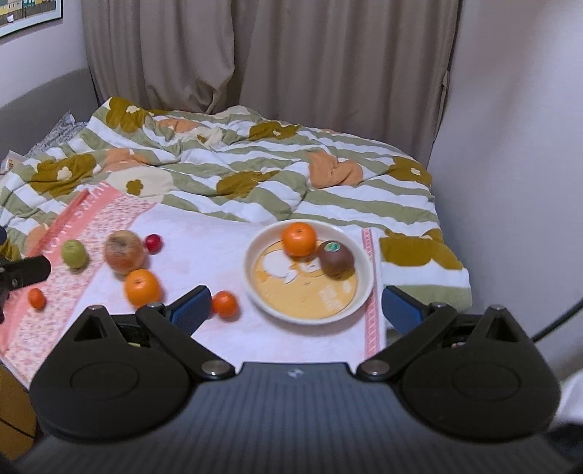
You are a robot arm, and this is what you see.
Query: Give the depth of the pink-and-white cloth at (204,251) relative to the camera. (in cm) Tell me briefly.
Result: The pink-and-white cloth at (204,251) sits 44.3 centimetres from the camera.
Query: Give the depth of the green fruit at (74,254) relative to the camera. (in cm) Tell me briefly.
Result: The green fruit at (74,254) sits 35.3 centimetres from the camera.
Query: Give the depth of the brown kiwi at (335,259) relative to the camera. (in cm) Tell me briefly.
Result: The brown kiwi at (335,259) sits 40.2 centimetres from the camera.
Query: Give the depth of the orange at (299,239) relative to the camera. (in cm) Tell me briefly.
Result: The orange at (299,239) sits 42.6 centimetres from the camera.
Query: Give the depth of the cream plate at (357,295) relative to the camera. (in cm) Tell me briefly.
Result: The cream plate at (357,295) sits 39.0 centimetres from the camera.
